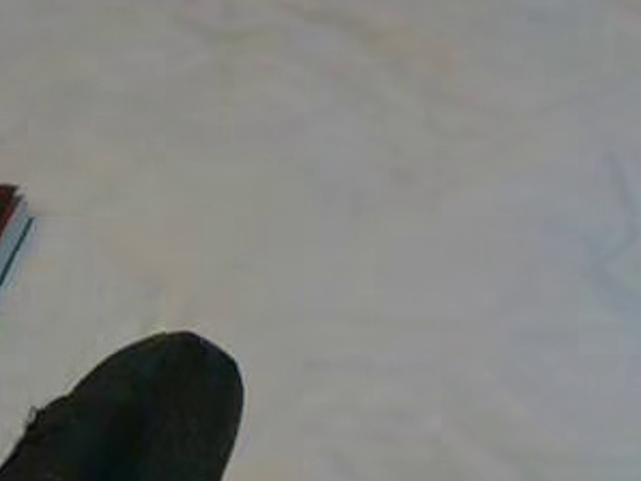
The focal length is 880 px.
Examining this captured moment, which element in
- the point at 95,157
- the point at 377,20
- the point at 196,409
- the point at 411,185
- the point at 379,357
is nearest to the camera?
the point at 196,409

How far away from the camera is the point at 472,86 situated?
55.5 cm

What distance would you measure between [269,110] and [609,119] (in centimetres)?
21.2

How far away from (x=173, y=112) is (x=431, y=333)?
27.9 cm

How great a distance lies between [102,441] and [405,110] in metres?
0.485

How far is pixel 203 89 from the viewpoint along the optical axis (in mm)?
617

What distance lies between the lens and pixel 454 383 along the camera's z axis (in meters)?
0.370

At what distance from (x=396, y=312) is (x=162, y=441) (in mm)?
334

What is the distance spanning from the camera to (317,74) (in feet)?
1.987

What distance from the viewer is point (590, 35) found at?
1.893ft

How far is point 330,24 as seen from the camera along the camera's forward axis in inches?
26.07

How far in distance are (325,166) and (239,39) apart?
194mm

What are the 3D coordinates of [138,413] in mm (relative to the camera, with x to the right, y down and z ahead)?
(-16, 16, 81)

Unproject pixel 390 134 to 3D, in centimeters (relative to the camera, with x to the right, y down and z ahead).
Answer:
(4.2, -6.2, 53.0)

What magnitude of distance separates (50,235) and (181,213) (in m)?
0.073

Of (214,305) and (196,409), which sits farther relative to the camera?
(214,305)

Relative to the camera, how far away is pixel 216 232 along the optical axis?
0.486 m

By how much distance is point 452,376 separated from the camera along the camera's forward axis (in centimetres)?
37.3

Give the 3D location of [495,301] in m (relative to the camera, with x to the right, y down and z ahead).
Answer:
(0.081, 0.029, 0.401)

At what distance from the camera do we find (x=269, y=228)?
0.479m

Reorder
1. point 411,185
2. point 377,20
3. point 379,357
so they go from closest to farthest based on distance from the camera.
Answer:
point 379,357, point 411,185, point 377,20

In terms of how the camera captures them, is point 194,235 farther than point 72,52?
No
